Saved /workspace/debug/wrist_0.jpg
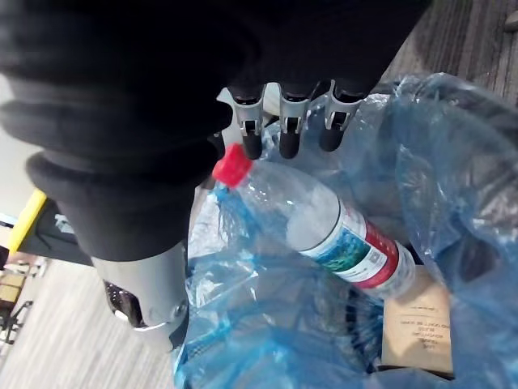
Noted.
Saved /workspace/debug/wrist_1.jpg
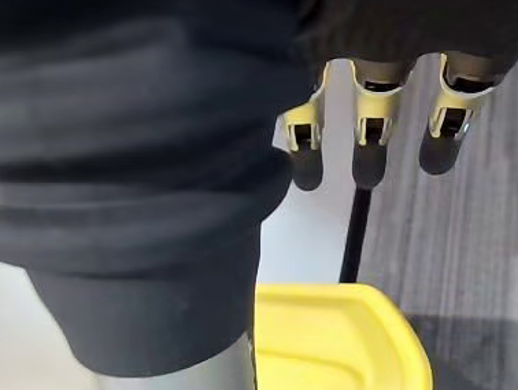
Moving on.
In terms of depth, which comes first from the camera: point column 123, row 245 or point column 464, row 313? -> point column 123, row 245
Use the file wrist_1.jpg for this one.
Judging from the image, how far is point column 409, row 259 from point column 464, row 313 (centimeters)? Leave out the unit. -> 15.7
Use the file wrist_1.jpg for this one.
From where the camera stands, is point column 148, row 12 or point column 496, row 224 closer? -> point column 148, row 12
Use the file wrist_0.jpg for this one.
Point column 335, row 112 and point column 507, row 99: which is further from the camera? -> point column 507, row 99
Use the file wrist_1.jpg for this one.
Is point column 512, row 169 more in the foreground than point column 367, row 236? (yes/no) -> Yes.
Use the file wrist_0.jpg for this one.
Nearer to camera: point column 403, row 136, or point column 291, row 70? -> point column 291, row 70
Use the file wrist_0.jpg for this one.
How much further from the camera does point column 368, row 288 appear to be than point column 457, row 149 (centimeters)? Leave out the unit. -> 4.2
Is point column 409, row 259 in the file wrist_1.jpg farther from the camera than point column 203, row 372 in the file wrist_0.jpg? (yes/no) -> Yes.
